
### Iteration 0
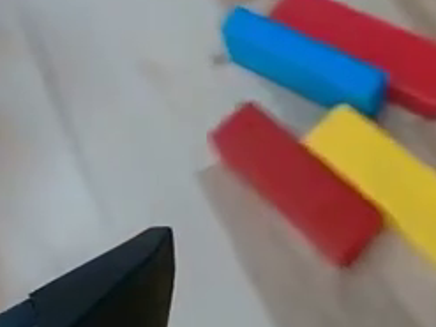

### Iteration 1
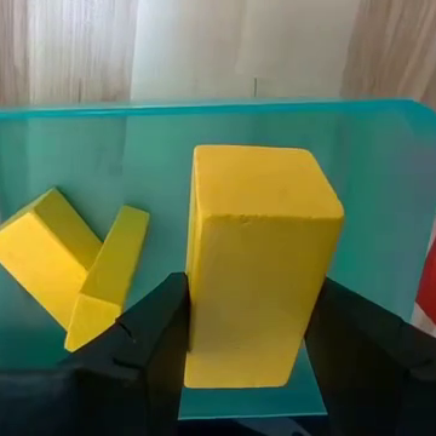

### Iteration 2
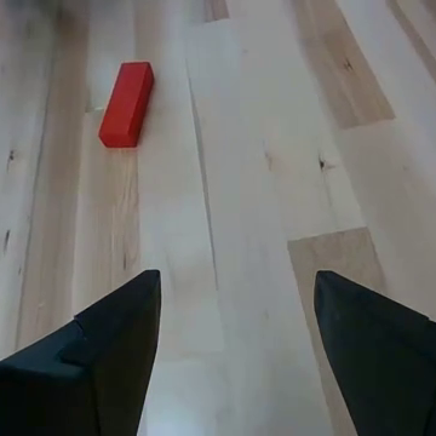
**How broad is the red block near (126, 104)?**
3 centimeters.

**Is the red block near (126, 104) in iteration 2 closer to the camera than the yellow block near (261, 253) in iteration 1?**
No.

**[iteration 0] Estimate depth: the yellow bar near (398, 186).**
22 centimeters.

